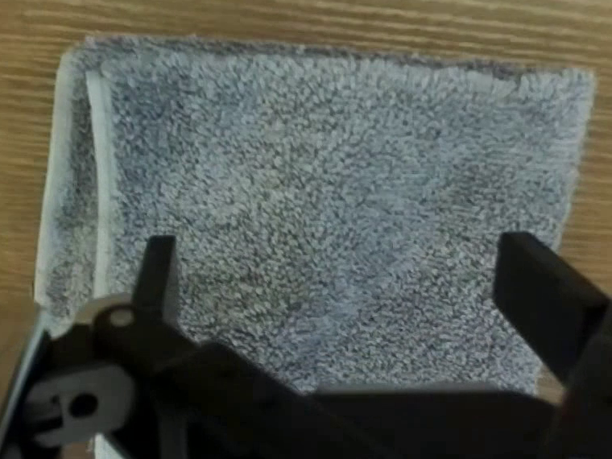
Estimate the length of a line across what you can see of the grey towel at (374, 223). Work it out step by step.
Real span ≈ 20.4 cm
Edge pixels: (45, 197), (558, 238)
Apparent span = √((558 - 45)² + (238 - 197)²) = 515 px
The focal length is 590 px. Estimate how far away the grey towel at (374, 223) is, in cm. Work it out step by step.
Distance = focal length × real span / apparent span = 590 × 20.4 / 515 = 23.4 cm
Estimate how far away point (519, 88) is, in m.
0.22
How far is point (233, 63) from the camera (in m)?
0.22
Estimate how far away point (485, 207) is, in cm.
23.1
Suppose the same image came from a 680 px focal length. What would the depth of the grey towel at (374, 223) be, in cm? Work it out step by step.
Distance = focal length × real span / apparent span = 680 × 20.4 / 515 = 26.9 cm
